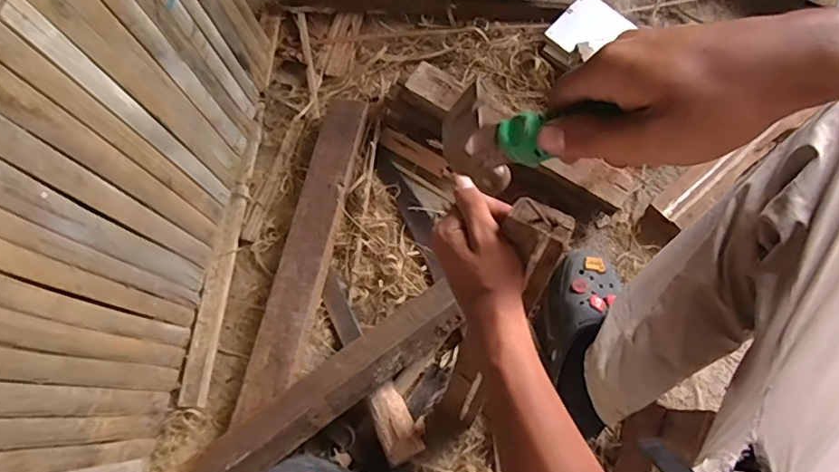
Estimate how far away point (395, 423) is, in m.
0.685
